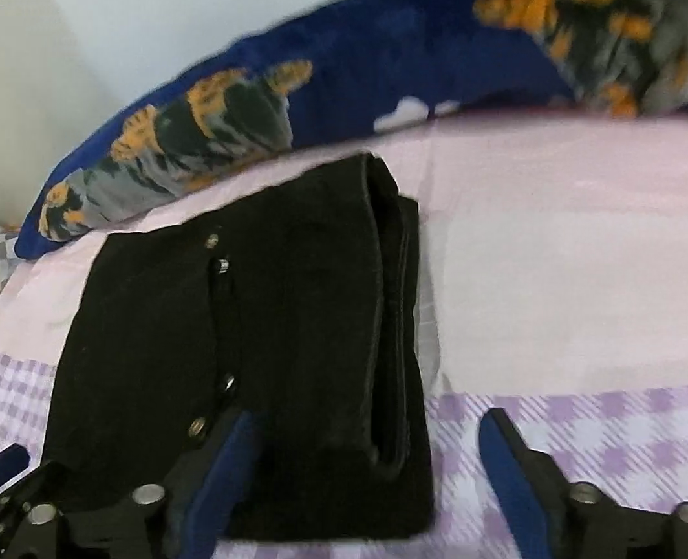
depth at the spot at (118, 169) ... 37.1cm
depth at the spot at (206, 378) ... 19.3cm
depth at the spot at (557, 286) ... 19.5cm
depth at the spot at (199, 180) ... 37.9cm
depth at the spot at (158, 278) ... 24.9cm
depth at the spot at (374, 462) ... 12.9cm
